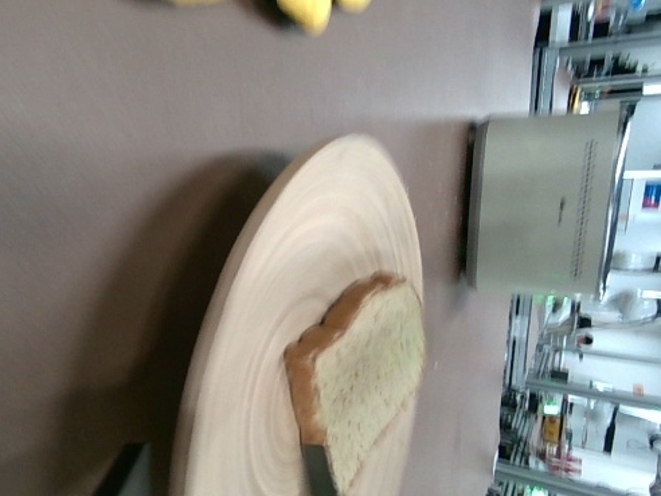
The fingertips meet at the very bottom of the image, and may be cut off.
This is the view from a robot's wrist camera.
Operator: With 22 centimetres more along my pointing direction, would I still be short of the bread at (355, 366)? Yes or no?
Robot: No.
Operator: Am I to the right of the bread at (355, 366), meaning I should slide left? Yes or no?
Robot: No.
